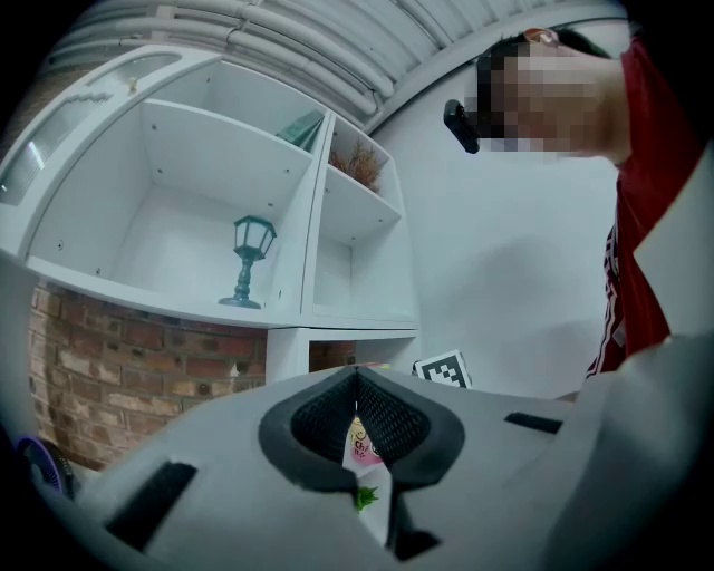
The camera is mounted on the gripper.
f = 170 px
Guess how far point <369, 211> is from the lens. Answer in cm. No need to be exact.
Approx. 46 cm
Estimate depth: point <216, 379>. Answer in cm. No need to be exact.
Approx. 33 cm
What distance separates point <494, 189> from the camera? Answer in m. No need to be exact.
Approx. 0.45 m
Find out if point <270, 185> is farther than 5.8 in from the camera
Yes
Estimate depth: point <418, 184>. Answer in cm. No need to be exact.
Approx. 72 cm
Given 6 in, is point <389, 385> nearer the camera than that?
Yes
